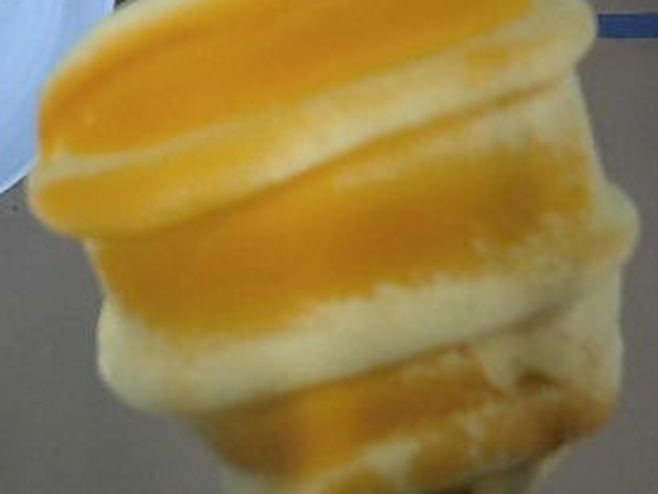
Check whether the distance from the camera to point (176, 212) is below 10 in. Yep.
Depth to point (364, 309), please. About 4.6 in.
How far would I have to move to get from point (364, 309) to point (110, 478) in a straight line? About 15.0 in.
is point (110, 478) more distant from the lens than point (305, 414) Yep.
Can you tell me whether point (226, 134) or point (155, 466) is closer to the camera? Point (226, 134).
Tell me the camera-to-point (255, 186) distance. About 4.4 in.
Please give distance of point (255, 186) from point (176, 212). About 0.4 in.
